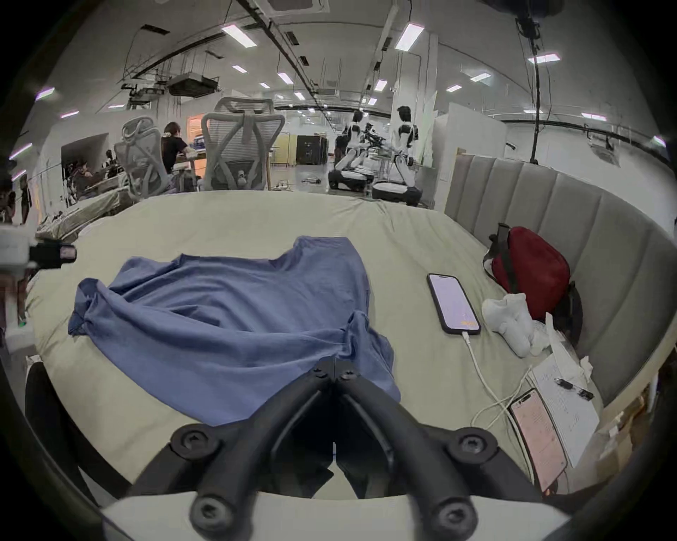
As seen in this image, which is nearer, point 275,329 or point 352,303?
point 275,329

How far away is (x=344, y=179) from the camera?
3286 millimetres

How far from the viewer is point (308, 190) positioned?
10.647 feet

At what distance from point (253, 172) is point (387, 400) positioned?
138.5 centimetres

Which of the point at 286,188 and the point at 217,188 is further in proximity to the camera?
the point at 286,188

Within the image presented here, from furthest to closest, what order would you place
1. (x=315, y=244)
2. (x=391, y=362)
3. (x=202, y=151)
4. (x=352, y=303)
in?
1. (x=202, y=151)
2. (x=315, y=244)
3. (x=352, y=303)
4. (x=391, y=362)

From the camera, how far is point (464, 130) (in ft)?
6.44

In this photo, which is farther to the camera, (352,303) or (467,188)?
(467,188)

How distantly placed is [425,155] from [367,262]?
3.28 m

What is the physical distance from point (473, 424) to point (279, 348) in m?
0.25

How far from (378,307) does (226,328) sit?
0.768ft

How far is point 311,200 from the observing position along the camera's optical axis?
85.0cm

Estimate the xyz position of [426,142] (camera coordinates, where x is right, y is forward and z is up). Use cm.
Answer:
(148.4, 272.7, 217.4)

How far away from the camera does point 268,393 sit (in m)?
0.17

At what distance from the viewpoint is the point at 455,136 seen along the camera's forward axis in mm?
2059

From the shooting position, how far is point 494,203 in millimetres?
554

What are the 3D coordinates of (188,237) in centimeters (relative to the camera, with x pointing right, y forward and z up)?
(-42.8, 46.3, 9.5)

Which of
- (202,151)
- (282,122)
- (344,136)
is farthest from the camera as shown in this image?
(344,136)

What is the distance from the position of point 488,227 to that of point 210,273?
33.61 inches

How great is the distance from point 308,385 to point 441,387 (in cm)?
21.2

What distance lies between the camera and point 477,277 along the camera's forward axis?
431 mm

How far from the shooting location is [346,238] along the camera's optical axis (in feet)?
1.66

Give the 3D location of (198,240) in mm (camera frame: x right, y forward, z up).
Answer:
(-379, 453, 82)
